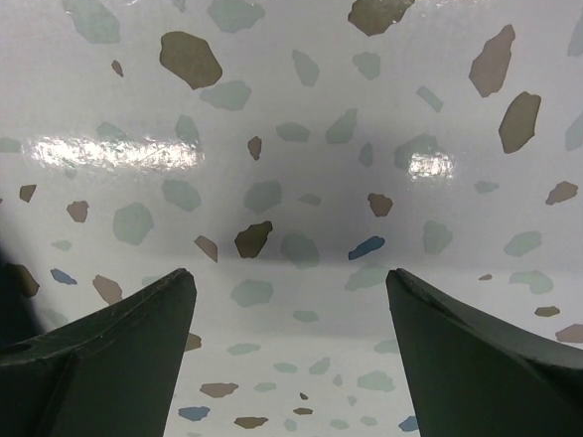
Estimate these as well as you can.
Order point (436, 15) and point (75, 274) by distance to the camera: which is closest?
point (436, 15)

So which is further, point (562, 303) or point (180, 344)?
point (562, 303)

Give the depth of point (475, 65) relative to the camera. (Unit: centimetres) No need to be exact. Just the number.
12

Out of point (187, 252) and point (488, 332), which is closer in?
point (488, 332)

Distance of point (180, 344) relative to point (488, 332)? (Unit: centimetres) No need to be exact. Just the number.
9

